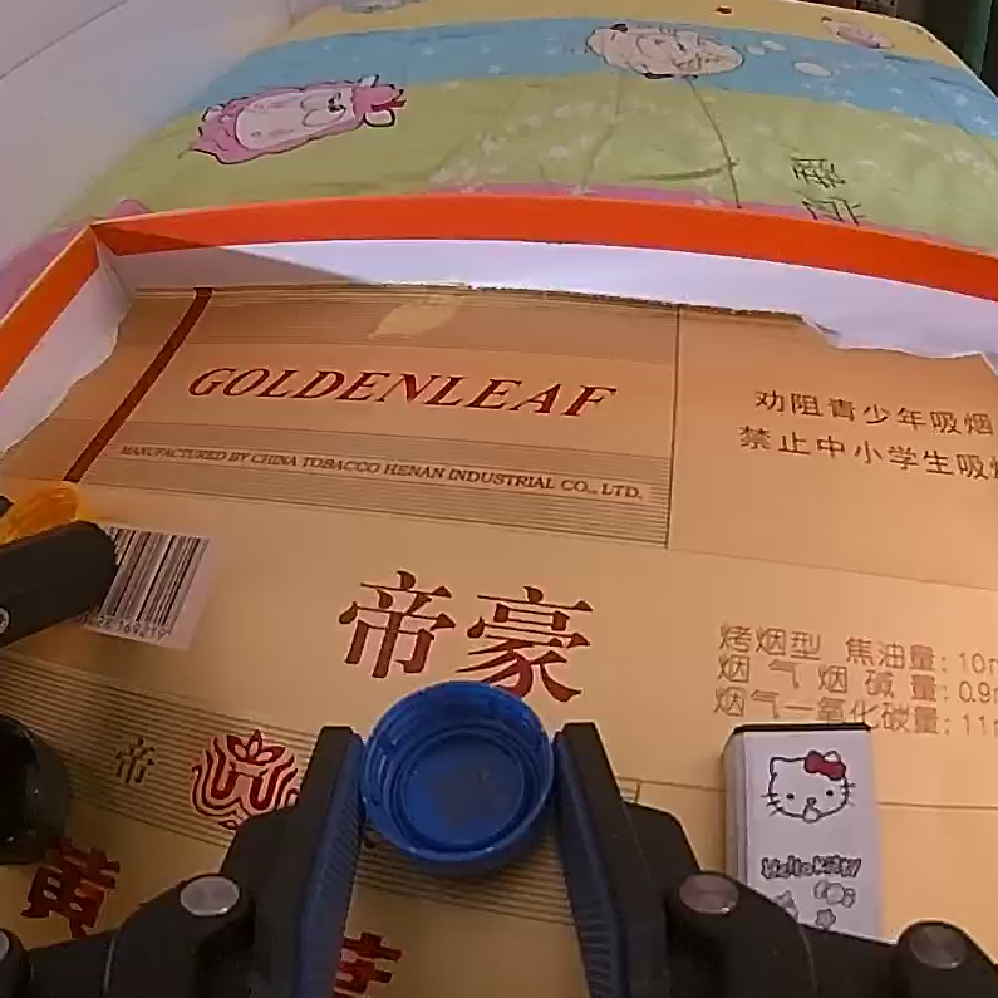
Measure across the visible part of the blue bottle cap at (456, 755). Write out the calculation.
Real span ≈ 3.1 cm
Opposite edges: (456, 682), (456, 875)
Span in pixels = 875 - 682 = 193 px
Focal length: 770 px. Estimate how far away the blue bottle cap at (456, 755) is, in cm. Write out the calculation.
Distance = focal length * real span / span in pixels = 770 * 3.1 / 193 = 12.4 cm
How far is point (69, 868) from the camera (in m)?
0.13
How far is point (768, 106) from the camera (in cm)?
29.6
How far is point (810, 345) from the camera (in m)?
0.19
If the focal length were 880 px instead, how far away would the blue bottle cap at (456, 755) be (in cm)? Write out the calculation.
Distance = focal length * real span / span in pixels = 880 * 3.1 / 193 = 14.1 cm
